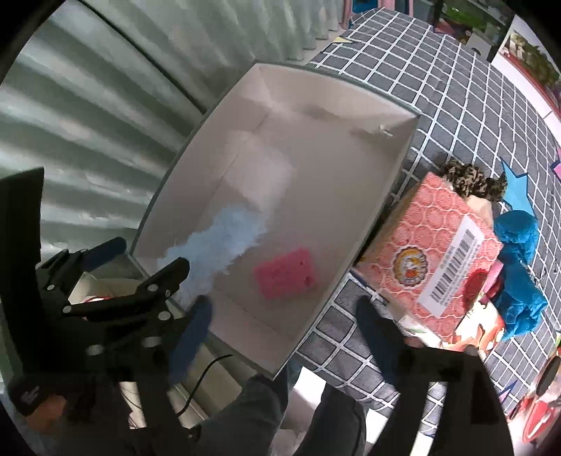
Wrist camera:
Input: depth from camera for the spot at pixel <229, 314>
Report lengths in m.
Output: 0.226 metres
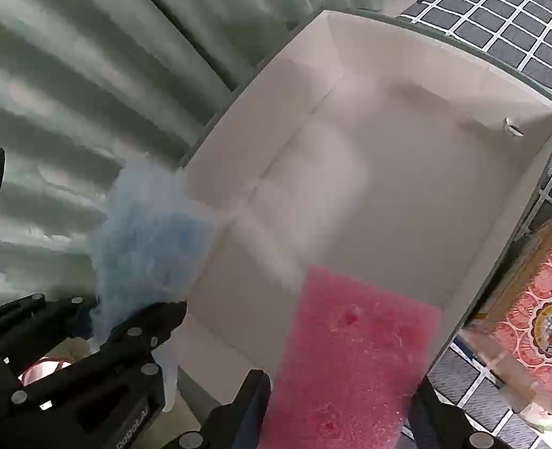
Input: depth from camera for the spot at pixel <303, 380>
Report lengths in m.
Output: 0.093 metres
